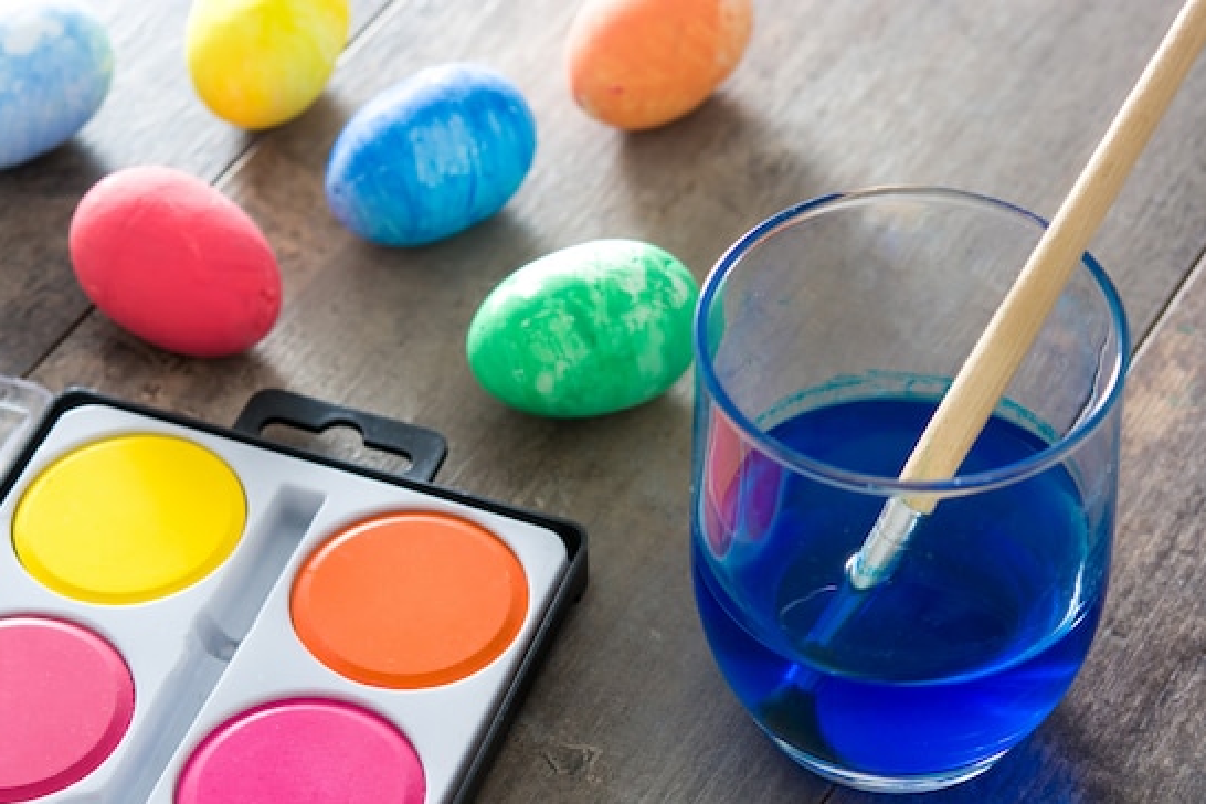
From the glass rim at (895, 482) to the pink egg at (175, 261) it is 21.4 centimeters.
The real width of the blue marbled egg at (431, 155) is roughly 3.8 centimeters.
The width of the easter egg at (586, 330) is 3.8 centimeters.
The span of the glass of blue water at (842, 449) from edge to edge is 8.4 centimeters.
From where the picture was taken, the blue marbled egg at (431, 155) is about 65.7 centimeters away.
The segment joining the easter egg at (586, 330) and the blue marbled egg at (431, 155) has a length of 7.1 centimeters.
